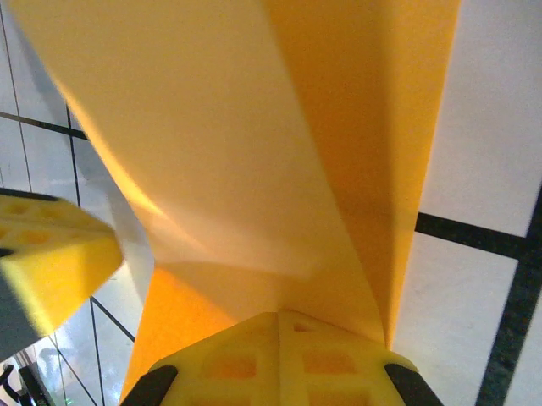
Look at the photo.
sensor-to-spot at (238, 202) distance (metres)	0.090
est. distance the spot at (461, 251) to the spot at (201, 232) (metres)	0.074
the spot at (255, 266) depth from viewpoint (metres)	0.093
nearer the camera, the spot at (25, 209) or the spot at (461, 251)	spot at (461, 251)
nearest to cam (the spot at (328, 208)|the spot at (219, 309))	spot at (328, 208)
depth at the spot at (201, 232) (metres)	0.107
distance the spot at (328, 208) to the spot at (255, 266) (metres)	0.031
